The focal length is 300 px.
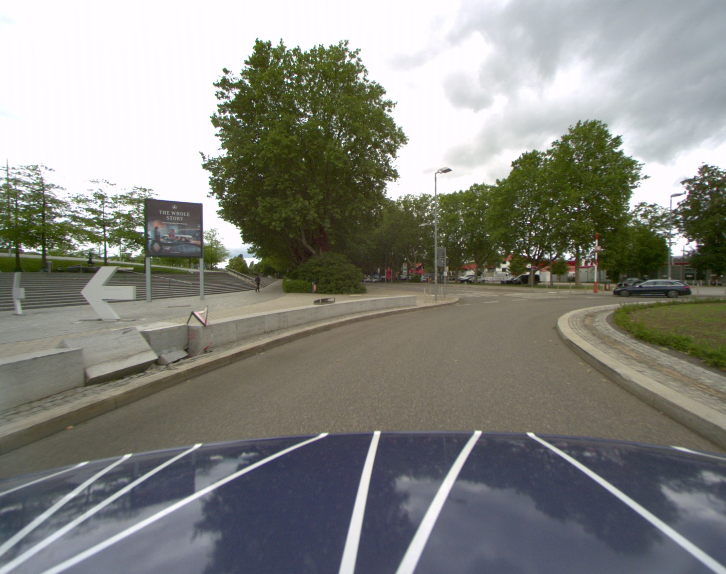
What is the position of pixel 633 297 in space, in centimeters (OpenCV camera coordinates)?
(2240, 81, 2349)

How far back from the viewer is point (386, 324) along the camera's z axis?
11.1 m

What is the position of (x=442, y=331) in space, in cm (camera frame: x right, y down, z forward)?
(279, 154, 1016)

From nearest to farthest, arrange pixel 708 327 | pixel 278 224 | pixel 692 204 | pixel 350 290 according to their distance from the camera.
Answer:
pixel 708 327, pixel 278 224, pixel 350 290, pixel 692 204

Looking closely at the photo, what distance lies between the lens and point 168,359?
19.4 feet

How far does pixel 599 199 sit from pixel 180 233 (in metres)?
41.8

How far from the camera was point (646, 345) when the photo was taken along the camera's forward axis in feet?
19.9

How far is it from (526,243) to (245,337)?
4869cm

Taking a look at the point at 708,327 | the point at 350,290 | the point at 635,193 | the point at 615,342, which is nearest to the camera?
the point at 615,342

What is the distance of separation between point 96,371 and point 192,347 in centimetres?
175

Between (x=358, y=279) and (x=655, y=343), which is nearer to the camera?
(x=655, y=343)

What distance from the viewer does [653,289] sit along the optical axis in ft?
74.2

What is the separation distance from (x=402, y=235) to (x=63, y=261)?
5469 centimetres

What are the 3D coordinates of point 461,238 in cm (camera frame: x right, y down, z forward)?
(2097, -1006, 6150)

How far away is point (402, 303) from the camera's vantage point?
15.3m

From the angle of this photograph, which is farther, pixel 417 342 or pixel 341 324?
pixel 341 324

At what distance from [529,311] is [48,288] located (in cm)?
3122

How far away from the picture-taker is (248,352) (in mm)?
6734

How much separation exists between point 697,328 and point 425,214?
6140 cm

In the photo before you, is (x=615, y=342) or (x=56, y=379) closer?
(x=56, y=379)

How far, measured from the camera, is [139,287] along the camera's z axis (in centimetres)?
2619

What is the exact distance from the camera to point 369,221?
28.0 meters

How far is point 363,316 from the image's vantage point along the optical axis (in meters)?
12.3
